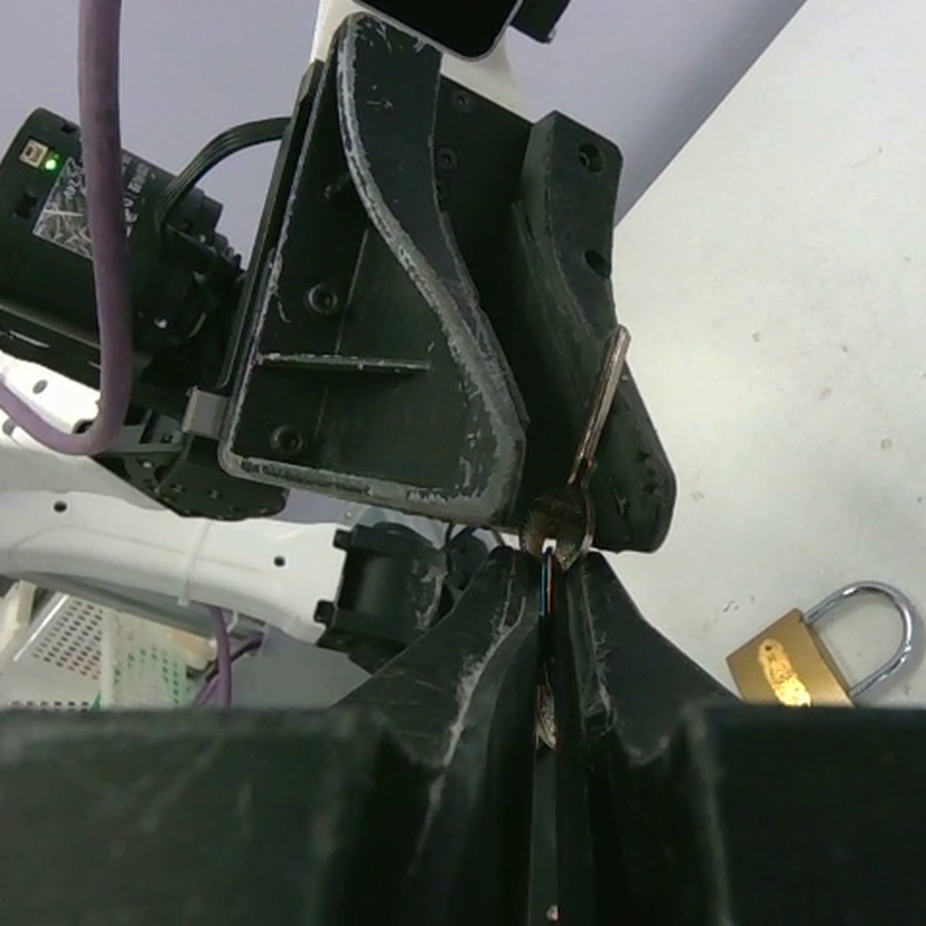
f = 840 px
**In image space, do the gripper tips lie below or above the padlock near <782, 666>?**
above

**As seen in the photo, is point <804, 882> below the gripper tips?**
yes

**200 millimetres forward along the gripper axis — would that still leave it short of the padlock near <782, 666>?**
no

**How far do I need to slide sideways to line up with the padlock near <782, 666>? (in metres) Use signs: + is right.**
0.120

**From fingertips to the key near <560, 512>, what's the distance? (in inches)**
0.6

